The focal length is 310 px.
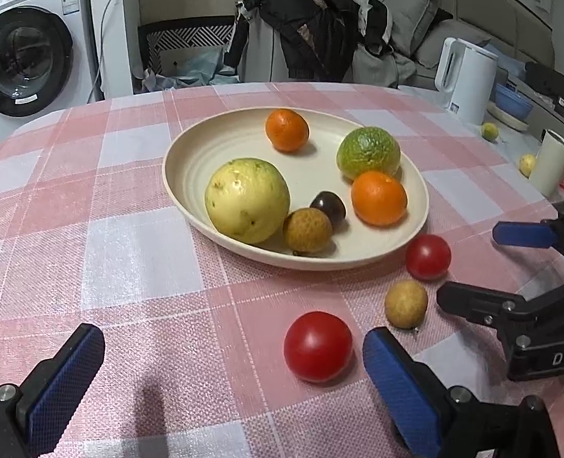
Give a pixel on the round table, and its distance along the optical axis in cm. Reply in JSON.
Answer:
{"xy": [39, 223], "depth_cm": 21.2}

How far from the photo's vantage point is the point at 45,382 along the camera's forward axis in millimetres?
64

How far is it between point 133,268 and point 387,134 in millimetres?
242

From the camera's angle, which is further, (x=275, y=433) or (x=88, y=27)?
(x=88, y=27)

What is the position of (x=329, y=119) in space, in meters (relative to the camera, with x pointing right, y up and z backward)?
(0.057, 0.126, -0.343)

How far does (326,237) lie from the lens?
207 millimetres

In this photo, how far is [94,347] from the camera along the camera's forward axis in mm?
102

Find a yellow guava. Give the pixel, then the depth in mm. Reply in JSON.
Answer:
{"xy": [247, 201], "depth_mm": 183}

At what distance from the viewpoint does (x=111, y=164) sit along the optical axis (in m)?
0.285

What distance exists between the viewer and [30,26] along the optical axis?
2.384 ft

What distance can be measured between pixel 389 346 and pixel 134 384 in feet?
0.427

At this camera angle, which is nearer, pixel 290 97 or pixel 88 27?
pixel 290 97

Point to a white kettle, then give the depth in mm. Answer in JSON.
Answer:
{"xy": [464, 79], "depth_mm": 798}

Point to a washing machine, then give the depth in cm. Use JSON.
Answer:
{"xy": [24, 56], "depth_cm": 86.0}

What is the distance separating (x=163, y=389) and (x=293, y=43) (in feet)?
4.239

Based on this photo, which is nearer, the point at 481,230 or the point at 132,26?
the point at 481,230

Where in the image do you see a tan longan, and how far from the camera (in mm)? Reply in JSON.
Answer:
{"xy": [406, 303], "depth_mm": 175}

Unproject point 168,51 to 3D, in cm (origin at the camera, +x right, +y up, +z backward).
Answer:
(-67.4, 113.3, -163.6)

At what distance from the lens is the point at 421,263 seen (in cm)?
20.7

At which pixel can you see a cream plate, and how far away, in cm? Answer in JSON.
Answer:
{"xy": [186, 157], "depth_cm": 27.1}

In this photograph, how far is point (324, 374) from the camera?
0.462 ft

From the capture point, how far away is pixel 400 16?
4.449ft

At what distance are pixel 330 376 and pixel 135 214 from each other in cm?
19.2
